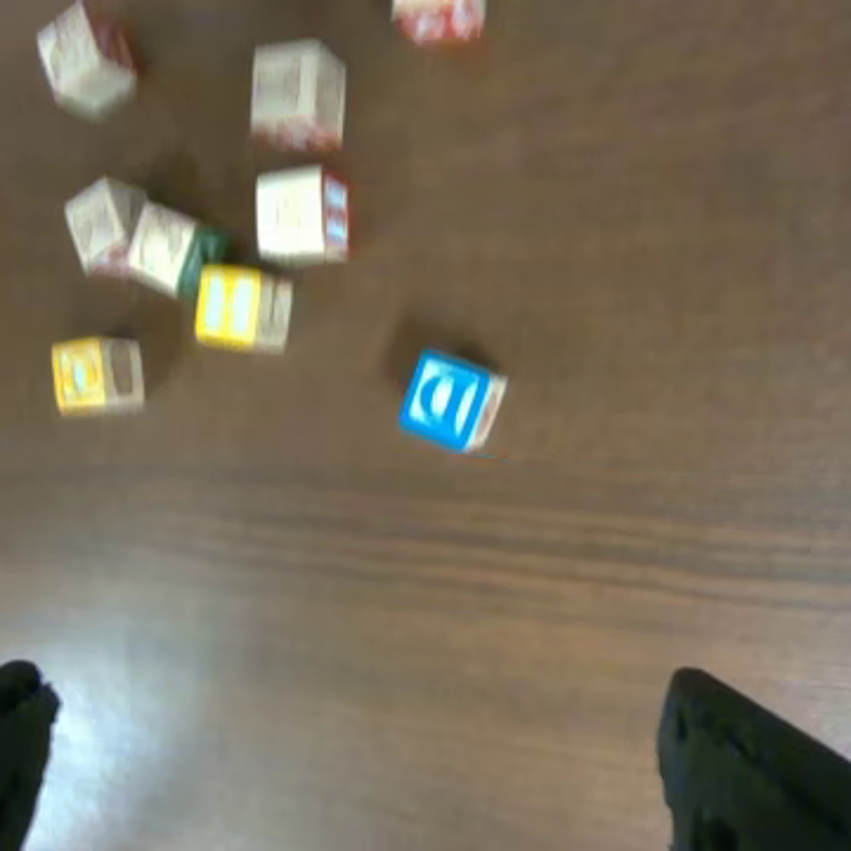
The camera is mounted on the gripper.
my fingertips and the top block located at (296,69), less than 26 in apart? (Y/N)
Y.
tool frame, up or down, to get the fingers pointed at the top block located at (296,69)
Up.
